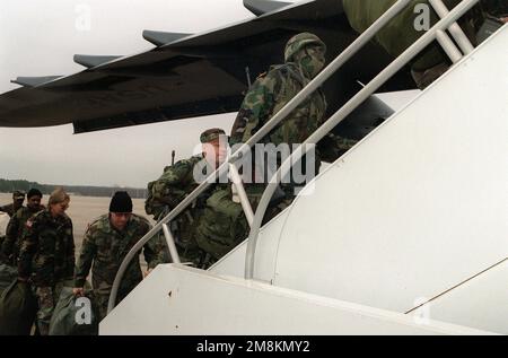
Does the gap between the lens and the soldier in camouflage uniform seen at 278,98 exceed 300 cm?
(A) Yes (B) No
A

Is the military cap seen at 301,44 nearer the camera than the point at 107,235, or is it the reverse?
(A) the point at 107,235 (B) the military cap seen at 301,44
B

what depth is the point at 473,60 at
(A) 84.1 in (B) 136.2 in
B

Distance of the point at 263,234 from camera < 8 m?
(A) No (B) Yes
B

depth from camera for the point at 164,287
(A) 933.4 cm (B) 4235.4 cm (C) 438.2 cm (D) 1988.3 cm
C

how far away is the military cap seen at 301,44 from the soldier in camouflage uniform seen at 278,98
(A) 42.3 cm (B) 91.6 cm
A

